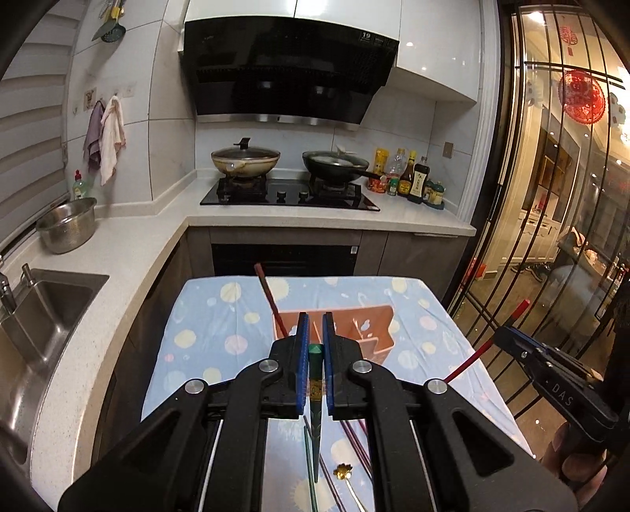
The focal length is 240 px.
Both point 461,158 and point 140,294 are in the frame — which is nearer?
point 140,294

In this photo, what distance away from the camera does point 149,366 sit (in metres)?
0.45

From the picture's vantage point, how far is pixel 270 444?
27.2 centimetres

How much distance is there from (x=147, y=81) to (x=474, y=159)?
147.1 centimetres

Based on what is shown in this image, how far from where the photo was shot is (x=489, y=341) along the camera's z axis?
164mm

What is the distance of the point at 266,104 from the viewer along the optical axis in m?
1.04

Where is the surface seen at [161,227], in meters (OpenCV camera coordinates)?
(-0.507, -0.093, 0.679)

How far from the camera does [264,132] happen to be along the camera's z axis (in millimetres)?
1191

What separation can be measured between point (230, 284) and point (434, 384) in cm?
55.3

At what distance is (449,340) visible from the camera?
495mm

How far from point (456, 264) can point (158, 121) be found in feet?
5.06

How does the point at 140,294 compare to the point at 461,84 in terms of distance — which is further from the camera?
the point at 461,84

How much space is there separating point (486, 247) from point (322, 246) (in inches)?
33.59

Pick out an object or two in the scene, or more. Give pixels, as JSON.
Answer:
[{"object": "green chopstick", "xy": [315, 378]}]

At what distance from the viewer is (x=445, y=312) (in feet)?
1.91

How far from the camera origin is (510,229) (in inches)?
74.32

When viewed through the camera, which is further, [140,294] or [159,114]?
[159,114]

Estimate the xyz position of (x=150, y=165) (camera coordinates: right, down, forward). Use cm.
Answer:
(-58.4, -31.8, 66.7)
